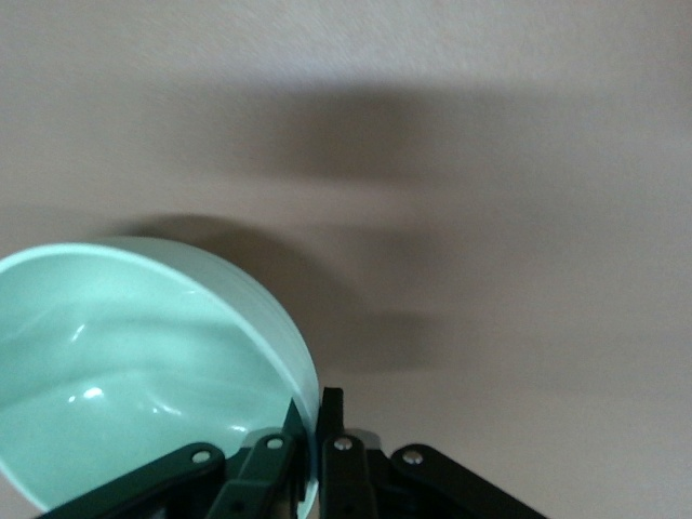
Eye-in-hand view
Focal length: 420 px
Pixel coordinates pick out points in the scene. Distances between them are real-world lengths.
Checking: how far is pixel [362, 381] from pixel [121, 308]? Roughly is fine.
11 cm.

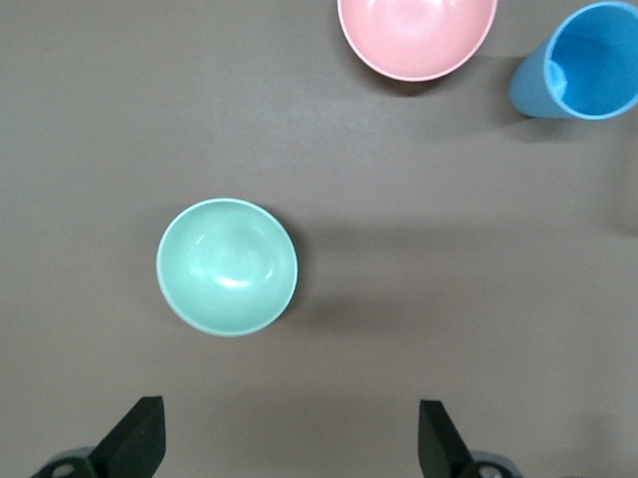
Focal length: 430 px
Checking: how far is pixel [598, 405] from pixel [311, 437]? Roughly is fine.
33 cm.

